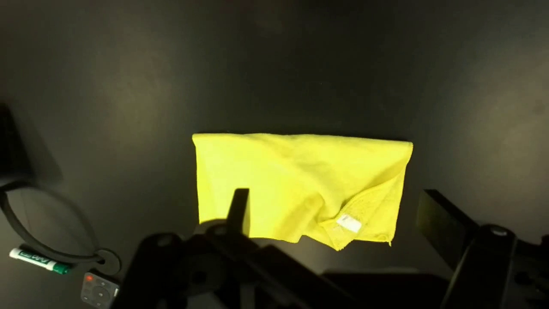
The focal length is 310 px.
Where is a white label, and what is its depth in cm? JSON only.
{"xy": [350, 224], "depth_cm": 47.0}
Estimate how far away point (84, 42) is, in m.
0.48
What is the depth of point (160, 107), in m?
0.49
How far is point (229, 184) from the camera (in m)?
0.50
